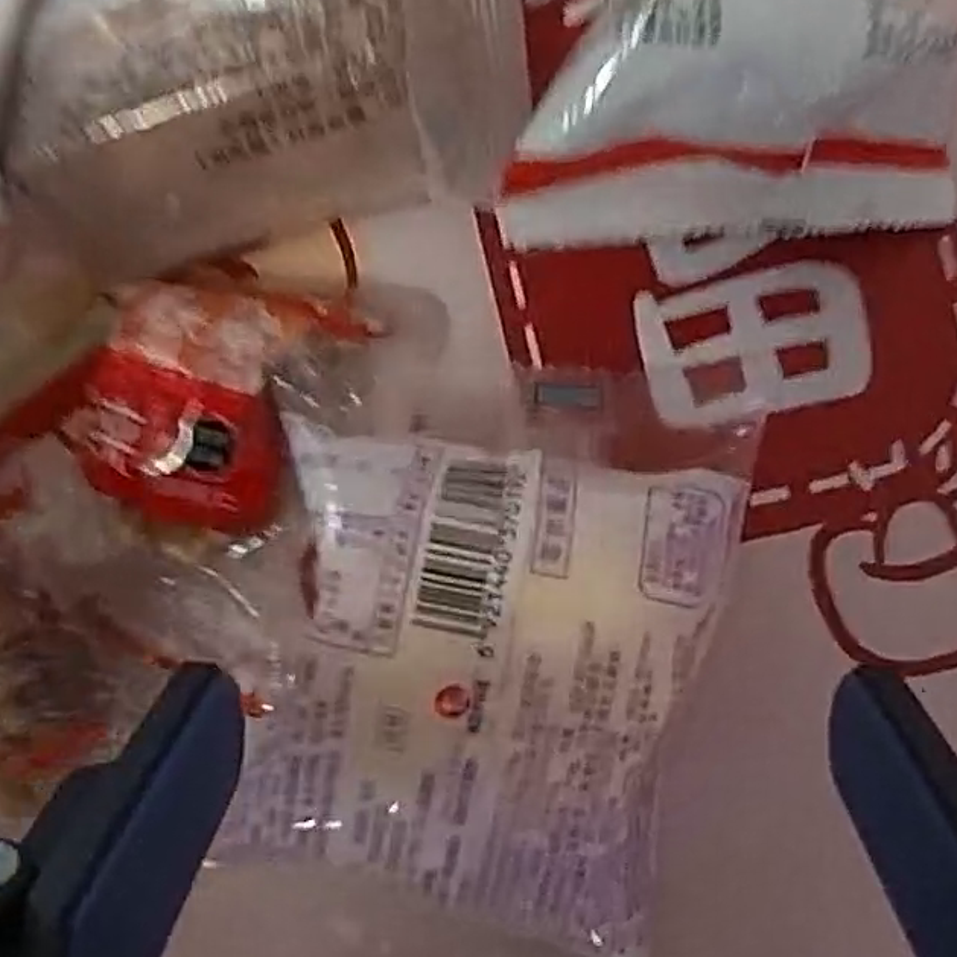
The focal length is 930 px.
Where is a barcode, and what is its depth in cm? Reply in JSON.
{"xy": [469, 515], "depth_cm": 12.9}
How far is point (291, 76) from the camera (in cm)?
14.3
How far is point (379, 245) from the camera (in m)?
0.181
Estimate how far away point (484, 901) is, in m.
0.124
